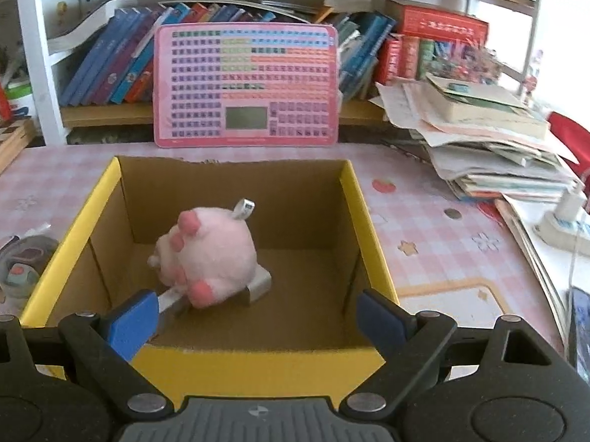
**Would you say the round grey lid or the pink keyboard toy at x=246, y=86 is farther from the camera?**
The pink keyboard toy

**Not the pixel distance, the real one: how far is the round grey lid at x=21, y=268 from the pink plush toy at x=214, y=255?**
~0.213 m

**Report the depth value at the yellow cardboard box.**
~0.302 m

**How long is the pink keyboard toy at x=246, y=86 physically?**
~0.317 m

